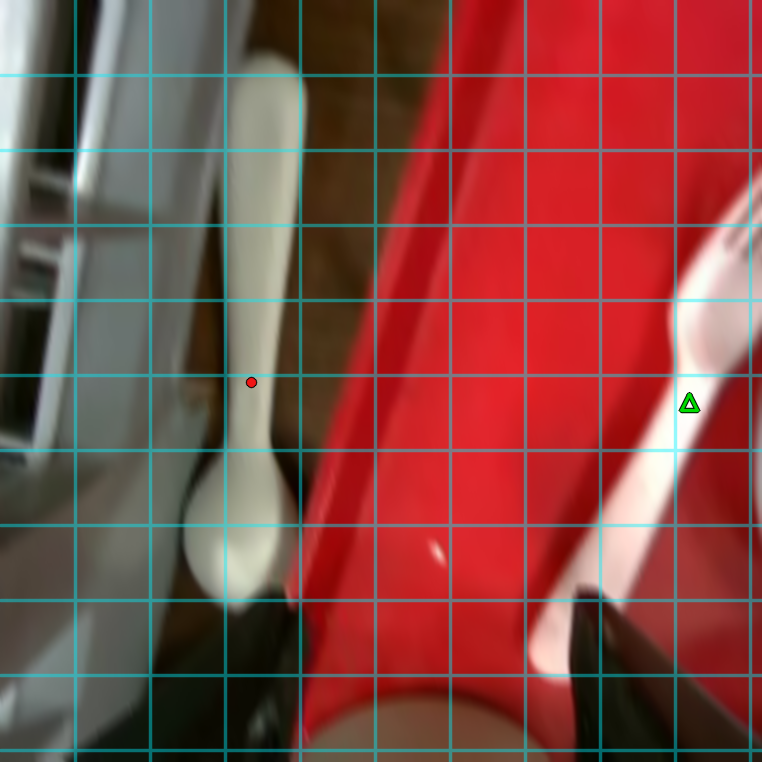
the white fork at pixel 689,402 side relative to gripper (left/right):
right
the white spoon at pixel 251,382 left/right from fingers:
2.1 inches to the left
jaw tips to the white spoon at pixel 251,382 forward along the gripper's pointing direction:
4.1 inches
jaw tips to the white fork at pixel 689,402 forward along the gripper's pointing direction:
3.9 inches
